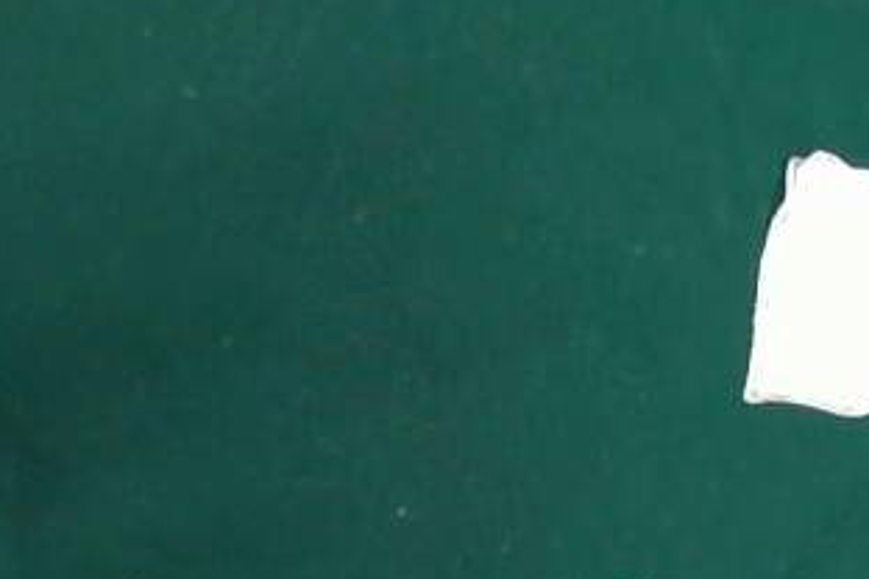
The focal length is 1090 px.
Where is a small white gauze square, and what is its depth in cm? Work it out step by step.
Position in the image: (828, 282)
Edge pixels: (813, 403), (845, 163)
Size in the image = √((845 − 813)² + (403 − 163)²) = 242 px
True size ≈ 6.6 cm
Depth = focal length × true size ÷ size in the image = 1090 × 6.6 ÷ 242 = 29.7 cm
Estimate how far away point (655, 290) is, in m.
0.28
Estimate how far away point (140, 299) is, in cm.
21.9
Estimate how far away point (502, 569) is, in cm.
27.1
